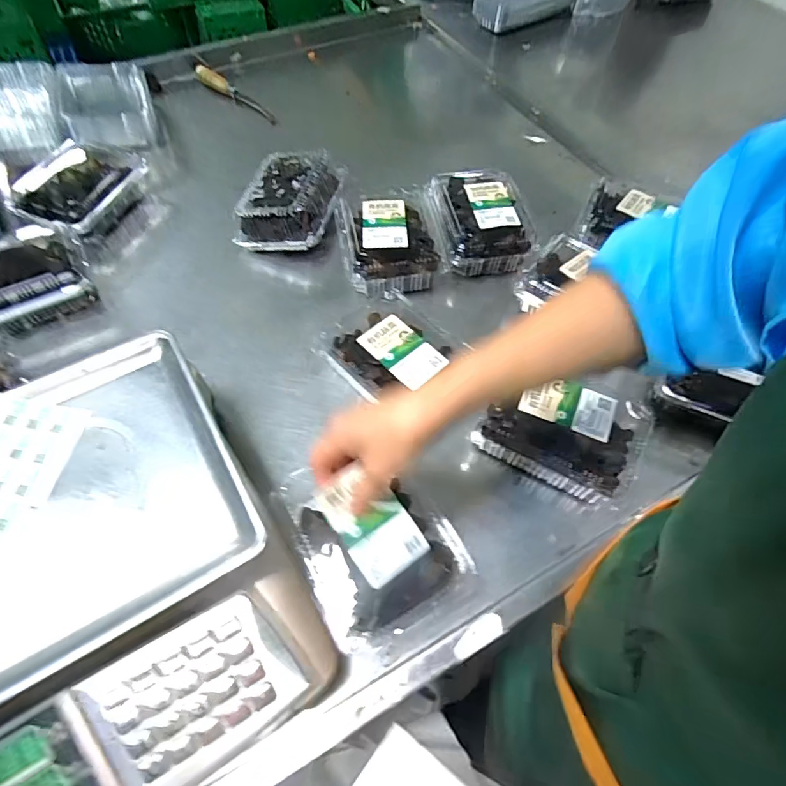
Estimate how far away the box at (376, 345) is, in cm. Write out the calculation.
Opposite edges: (347, 383), (423, 314)
True size ≈ 12.0 cm
Apparent size = √((423 - 347)² + (383 - 314)²) = 103 px
Focal length ≈ 480 px
Depth = focal length × true size / apparent size = 480 × 12.0 / 103 = 55.9 cm
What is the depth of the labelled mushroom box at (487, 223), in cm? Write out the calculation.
Opposite edges: (433, 231), (533, 231)
True size ≈ 14.2 cm
Apparent size = 533 - 433 = 100 px
Depth = focal length × true size / apparent size = 480 × 14.2 / 100 = 68.2 cm
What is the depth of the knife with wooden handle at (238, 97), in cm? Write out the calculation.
Opposite edges: (194, 69), (276, 120)
True size ≈ 18.0 cm
Apparent size = √((276 - 194)² + (120 - 69)²) = 97 px
Depth = focal length × true size / apparent size = 480 × 18.0 / 97 = 89.1 cm
